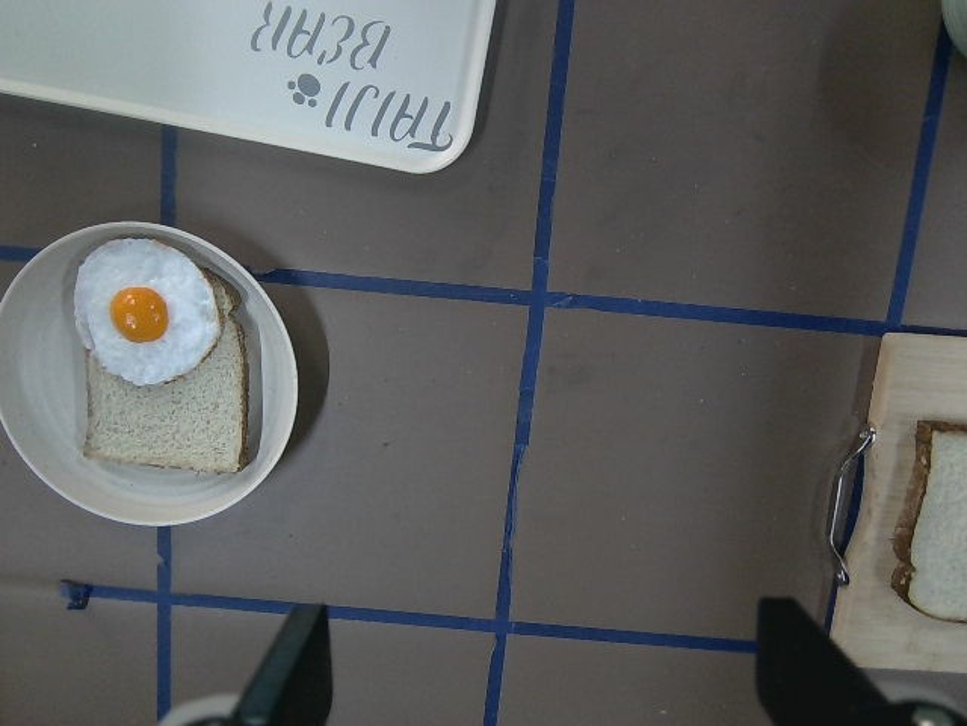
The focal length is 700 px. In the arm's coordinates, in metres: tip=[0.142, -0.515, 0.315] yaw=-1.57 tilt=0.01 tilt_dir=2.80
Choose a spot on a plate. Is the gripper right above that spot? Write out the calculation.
Plate: pixel (30, 439)
Where the gripper would land: (507, 390)
Gap right in the image: about -0.317 m
Gap up in the image: about -0.023 m
Image right, in the arm's axes = (cos(yaw), sin(yaw)) = (cos(-1.57), sin(-1.57)) = (0.001, -1.000)
Image up, in the arm's axes = (-sin(yaw), cos(yaw)) = (1.000, 0.001)
Move = gap right * image right + gap up * image up = -0.317 * (0.001, -1.000) + (-0.023) * (1.000, 0.001) = (-0.023, 0.317) m
New position = tip + move = (0.142, -0.515) + (-0.023, 0.317) = (0.119, -0.198) m
Distance to move = sqrt((-0.023)^2 + 0.317^2) = 0.318 m
Lined up (within 0.02 m)? 0.318 >= 0.02, so no
